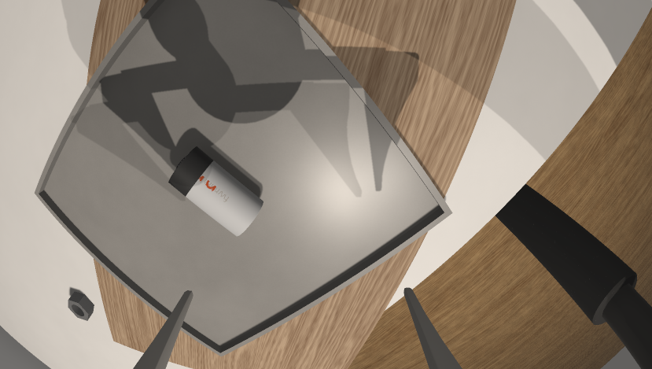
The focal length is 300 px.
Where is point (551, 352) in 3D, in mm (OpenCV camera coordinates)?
(1745, 1301, 1640)

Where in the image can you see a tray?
(263, 135)

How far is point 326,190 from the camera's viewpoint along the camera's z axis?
7.14 inches

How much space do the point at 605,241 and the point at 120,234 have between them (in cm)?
207.2

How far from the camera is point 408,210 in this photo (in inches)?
7.47

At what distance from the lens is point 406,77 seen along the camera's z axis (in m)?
0.160

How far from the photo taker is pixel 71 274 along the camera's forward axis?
0.210m

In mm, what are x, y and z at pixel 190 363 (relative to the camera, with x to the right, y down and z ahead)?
(-140, 186, 256)

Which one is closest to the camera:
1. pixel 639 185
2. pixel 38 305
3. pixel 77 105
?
pixel 77 105

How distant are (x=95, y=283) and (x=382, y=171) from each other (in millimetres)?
268

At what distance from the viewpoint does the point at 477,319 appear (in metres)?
1.328

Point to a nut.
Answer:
(82, 304)

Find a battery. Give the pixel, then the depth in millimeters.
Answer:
[215,191], 152 millimeters

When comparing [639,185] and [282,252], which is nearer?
[282,252]

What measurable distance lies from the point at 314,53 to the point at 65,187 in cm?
20.4

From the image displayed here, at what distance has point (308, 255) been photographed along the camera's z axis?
0.200m

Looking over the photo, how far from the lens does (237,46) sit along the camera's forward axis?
14.6 centimetres

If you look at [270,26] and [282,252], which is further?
[282,252]

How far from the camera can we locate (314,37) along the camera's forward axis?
0.140 metres

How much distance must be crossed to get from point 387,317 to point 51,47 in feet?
4.601
